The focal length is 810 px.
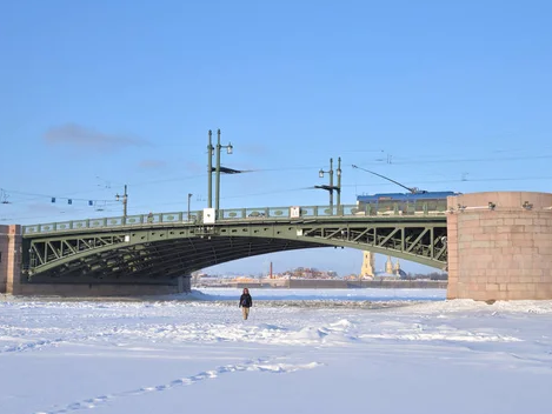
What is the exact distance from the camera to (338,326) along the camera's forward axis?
26693mm

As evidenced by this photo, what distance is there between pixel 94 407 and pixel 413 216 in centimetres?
4073

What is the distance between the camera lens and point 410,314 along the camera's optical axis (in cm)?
3793

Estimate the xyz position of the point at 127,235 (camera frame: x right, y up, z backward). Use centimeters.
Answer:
(-1171, -227, -6389)

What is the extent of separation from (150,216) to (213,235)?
20.1 ft

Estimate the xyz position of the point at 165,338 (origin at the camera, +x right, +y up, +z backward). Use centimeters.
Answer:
(-304, -360, -2223)

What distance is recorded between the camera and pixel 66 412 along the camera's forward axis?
416 inches

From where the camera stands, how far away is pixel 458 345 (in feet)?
65.3

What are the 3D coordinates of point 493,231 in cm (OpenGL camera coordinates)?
(1192, -132, -4390)

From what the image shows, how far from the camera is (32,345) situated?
1988 centimetres

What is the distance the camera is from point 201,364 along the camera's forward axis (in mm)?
15656

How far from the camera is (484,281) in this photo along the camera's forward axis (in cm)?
4373

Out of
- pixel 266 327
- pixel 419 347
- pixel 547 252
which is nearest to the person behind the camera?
pixel 419 347

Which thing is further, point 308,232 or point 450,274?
point 308,232

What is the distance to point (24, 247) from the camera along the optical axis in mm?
71219

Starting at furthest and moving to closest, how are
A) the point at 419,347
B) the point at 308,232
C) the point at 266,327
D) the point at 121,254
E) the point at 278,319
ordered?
the point at 121,254 > the point at 308,232 > the point at 278,319 > the point at 266,327 > the point at 419,347

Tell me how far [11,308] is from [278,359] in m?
32.3

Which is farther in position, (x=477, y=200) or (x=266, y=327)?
(x=477, y=200)

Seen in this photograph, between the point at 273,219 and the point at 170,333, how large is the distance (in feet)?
107

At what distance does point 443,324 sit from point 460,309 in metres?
10.7

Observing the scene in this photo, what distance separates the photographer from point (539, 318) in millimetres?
33805

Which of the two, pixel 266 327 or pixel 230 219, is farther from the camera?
pixel 230 219

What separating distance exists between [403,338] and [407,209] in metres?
29.4
